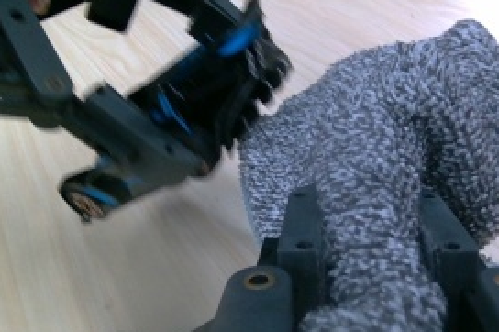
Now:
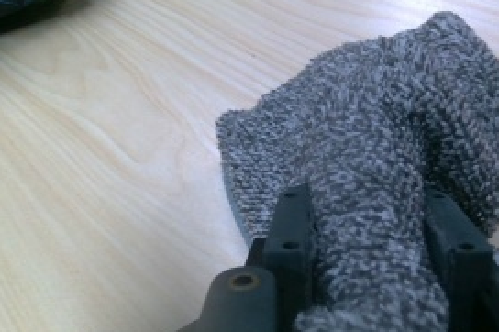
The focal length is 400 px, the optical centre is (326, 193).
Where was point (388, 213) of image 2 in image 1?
moved
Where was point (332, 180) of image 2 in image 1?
moved
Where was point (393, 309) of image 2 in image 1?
moved
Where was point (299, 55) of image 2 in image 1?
hidden
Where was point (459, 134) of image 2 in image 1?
moved
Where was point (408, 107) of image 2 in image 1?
moved
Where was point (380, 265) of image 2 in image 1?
moved
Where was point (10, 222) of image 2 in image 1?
out of view
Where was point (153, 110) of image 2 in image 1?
hidden
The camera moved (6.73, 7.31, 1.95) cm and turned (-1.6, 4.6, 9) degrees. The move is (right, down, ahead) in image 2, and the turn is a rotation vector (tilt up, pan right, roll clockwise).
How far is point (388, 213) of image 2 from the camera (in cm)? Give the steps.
In image 1: it moved, so can't triangulate
Estimated depth ~ 8.2 cm
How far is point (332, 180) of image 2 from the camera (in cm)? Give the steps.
In image 1: it moved, so can't triangulate
Estimated depth ~ 9.0 cm
